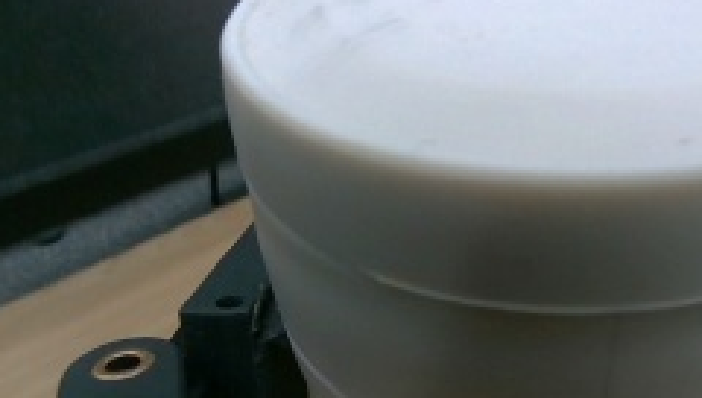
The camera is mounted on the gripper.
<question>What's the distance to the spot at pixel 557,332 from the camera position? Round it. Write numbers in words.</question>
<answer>five centimetres</answer>
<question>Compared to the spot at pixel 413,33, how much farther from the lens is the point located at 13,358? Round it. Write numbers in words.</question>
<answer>thirty-three centimetres</answer>
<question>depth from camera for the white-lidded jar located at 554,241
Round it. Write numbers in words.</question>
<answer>five centimetres</answer>
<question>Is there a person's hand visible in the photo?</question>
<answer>No, there isn't.</answer>
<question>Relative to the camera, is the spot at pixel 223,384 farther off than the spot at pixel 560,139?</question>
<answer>yes</answer>
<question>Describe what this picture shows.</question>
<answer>A close-up of a smooth white rounded object, like a tub or jar with a lid, in front of dark gripper-like parts, with a light wood surface and a dark area behind.</answer>
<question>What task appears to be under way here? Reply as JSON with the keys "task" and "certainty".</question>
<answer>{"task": "gripping or handling a white rounded container-like object", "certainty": "low"}</answer>
